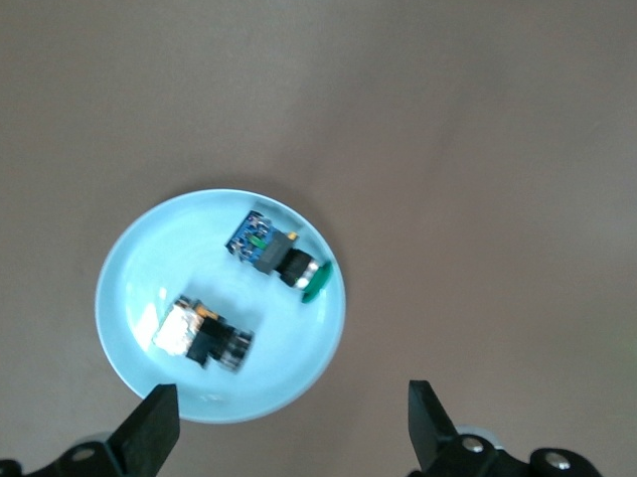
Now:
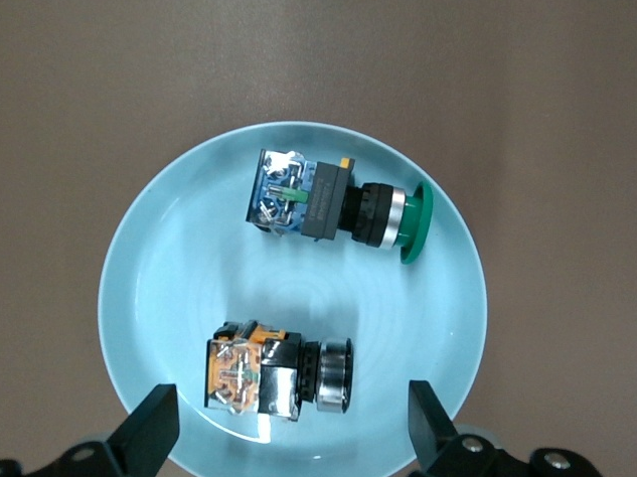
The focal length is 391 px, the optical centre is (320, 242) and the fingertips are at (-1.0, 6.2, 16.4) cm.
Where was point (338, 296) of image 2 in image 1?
[257, 304]
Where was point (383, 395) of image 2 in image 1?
[259, 371]
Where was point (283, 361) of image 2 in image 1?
[209, 331]
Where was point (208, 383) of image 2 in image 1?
[160, 329]
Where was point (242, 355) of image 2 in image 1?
[189, 320]
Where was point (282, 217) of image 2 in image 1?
[246, 252]
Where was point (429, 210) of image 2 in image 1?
[326, 280]
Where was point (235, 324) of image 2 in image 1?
[188, 298]
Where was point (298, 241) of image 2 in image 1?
[247, 264]
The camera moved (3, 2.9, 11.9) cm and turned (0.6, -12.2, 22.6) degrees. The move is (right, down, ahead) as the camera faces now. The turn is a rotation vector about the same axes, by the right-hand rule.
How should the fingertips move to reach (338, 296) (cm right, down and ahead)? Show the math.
Same point in image 1: (257, 304)
Lens distortion: small
Corrected for the turn = (257, 304) rotated by (-0.6, 12.2, -22.6) degrees = (368, 311)
Shift in x = 368 − 338 = 30 px
Pixels from centre = 368 − 320 = 48 px
Depth = (focal length × move right − pixels from centre × move ahead) ÷ shift = (391 × 3 − 48 × 11.9) ÷ 30 = (1173 − 571.2) ÷ 30 = 601.8 ÷ 30 = 20.1 cm
Right of the camera = (x − centre x) × depth ÷ focal length = (338 − 320) × 20.1 ÷ 391 = 0.9 cm
Down from the camera = (y − centre y) × depth ÷ focal length = (296 − 242) × 20.1 ÷ 391 = 2.8 cm
Offset = (right, down, depth) − fingertips = (0.9, 2.8, 20.1) − (-1.0, 6.2, 16.4) = (1.9, -3.4, 3.7) cm
Would the fingertips close on that exact spot? no
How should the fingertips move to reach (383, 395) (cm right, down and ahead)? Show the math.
Same point in image 1: (259, 371)
Lens distortion: small, but the parallax is too slight for a reliable depth
Estimated depth ≈ 20.7 cm
Right of the camera = (x − centre x) × depth ÷ focal length = (383 − 320) × 20.7 ÷ 391 = 3.3 cm
Down from the camera = (y − centre y) × depth ÷ focal length = (395 − 242) × 20.7 ÷ 391 = 8.1 cm
Offset = (right, down, depth) − fingertips = (3.3, 8.1, 20.7) − (-1.0, 6.2, 16.4) = (4.3, 1.9, 4.3) cm
Would the fingertips close on that exact spot? no
